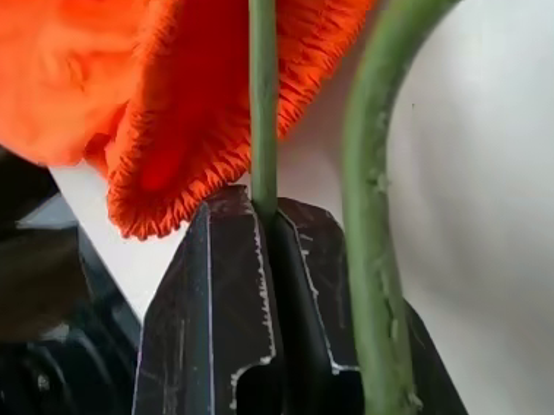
<question>what is distance of point (x=377, y=117) to the camera
a: 5.6 centimetres b: 8.0 centimetres</question>
<answer>a: 5.6 centimetres</answer>
<question>How far is point (x=266, y=162) located from point (x=377, y=117)?
a: 1.0 centimetres b: 3.5 centimetres c: 0.5 centimetres d: 1.8 centimetres</question>
<answer>b: 3.5 centimetres</answer>
<question>How far away does point (x=519, y=2) sit from the point where this was shot?
a: 4.8 centimetres b: 18.9 centimetres c: 9.5 centimetres</question>
<answer>c: 9.5 centimetres</answer>
<question>Compared with point (x=296, y=268), is point (x=491, y=16) farther from the camera?
a: Yes b: No</question>
<answer>a: Yes</answer>
<question>How far does point (x=266, y=162) lie from the point of view of this shot?
a: 8.9 centimetres b: 15.9 centimetres c: 28.4 centimetres d: 50.8 centimetres</question>
<answer>a: 8.9 centimetres</answer>
<question>How far off is point (x=328, y=307) from point (x=296, y=268)?</question>
<answer>0.8 centimetres</answer>
<question>How far is point (x=506, y=56) from where the picture was taken?
a: 19.8 centimetres b: 40.0 centimetres c: 9.8 centimetres d: 80.8 centimetres</question>
<answer>c: 9.8 centimetres</answer>
